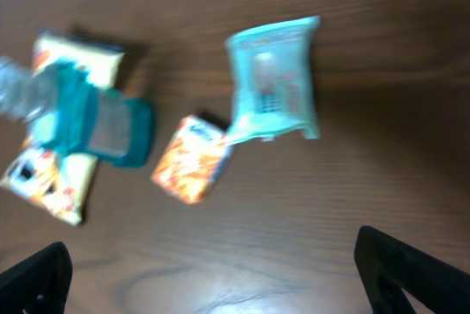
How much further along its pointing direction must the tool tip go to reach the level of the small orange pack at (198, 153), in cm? Roughly 18.0 centimeters
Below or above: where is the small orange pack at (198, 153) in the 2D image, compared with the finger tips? Above
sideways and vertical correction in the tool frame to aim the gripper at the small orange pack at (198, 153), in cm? Left: 0.7 centimeters / down: 4.1 centimeters
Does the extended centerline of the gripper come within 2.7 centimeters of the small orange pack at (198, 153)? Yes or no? No
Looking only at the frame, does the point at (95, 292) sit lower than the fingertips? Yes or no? Yes
